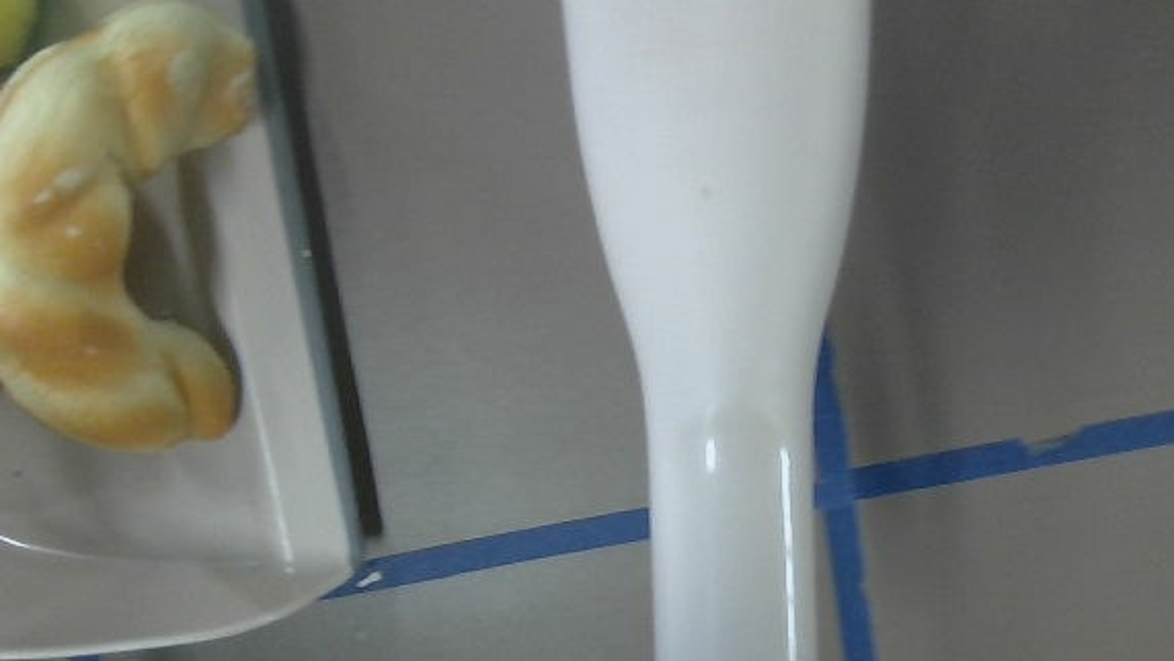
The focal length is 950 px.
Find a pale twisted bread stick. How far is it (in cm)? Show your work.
Location: (152, 87)
Edge pixels: (127, 9), (127, 448)
Size in the image = 448 - 9 = 439 px
True size ≈ 10.6 cm
Distance from the camera = focal length × true size / size in the image = 950 × 10.6 / 439 = 22.9 cm
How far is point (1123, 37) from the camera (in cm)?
24.4
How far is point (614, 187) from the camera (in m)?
0.130
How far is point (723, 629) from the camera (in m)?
0.131
